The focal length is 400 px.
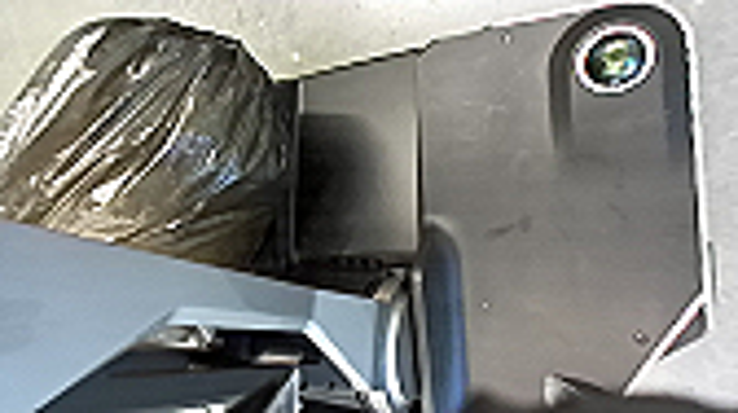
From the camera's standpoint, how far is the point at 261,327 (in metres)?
0.230

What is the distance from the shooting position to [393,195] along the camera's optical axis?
45.1 cm

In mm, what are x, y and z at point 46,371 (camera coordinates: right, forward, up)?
(-111, 136, -57)

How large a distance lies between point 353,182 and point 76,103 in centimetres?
27.7

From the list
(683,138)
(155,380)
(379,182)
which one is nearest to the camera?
(155,380)

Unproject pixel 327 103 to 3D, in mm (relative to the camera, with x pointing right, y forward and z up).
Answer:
(-53, 513, 135)

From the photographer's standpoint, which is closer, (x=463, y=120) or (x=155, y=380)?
(x=155, y=380)

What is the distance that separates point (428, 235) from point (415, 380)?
0.444 ft

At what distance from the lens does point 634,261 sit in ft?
1.069

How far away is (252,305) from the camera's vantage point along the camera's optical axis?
0.746 ft

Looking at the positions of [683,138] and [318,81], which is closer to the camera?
[683,138]

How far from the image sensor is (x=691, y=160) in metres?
0.306

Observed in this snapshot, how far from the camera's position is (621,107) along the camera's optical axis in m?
0.324

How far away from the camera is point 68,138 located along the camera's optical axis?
12.31 inches

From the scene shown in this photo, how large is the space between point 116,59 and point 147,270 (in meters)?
0.228

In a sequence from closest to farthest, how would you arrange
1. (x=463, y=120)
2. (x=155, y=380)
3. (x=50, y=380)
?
(x=50, y=380)
(x=155, y=380)
(x=463, y=120)

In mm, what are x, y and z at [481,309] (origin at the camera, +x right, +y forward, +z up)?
(106, 371, -96)

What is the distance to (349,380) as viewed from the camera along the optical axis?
13.30 inches

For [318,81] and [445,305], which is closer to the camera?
[445,305]

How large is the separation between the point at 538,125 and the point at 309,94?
0.297 metres

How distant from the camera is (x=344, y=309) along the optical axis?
31.1cm

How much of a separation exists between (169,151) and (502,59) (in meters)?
0.304

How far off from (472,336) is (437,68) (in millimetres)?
262
